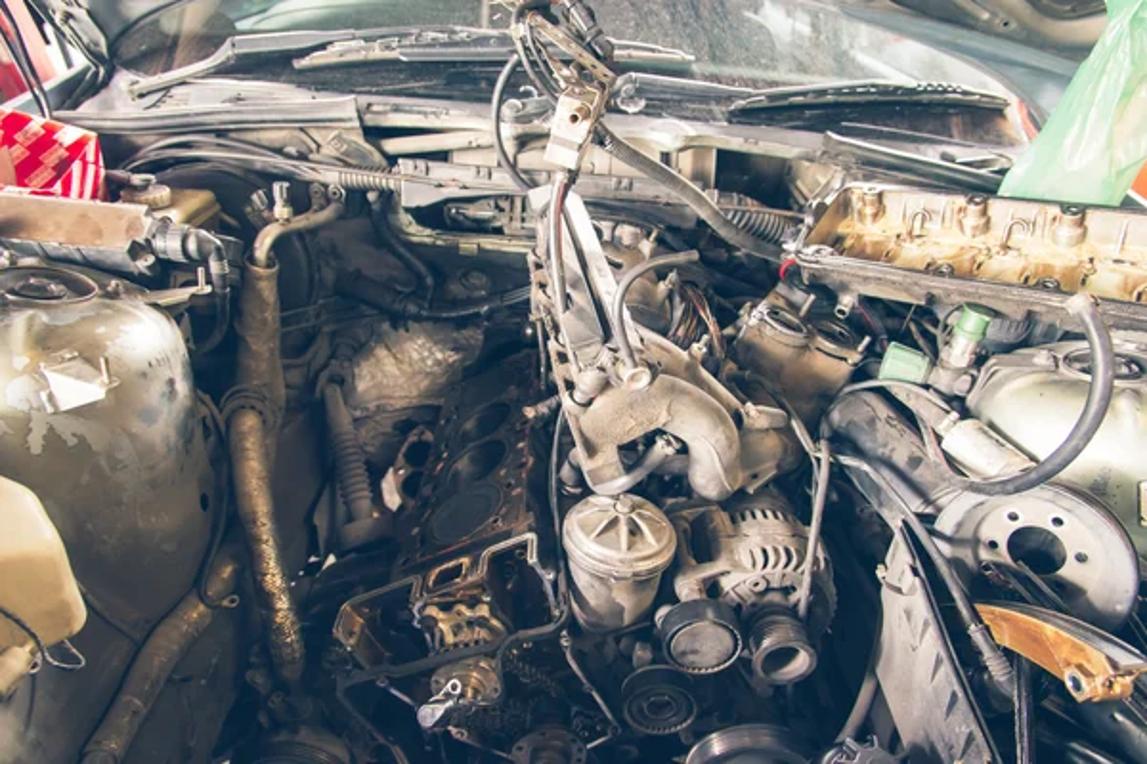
Question: Please compare the black rubber hose @ (949, 579) and the engine block and say which is nearer to the camera.
Answer: the black rubber hose

Question: I want to know how far the metal pipe @ (264, 541) is from the camera. Measure in metres.
Answer: approx. 1.25 meters

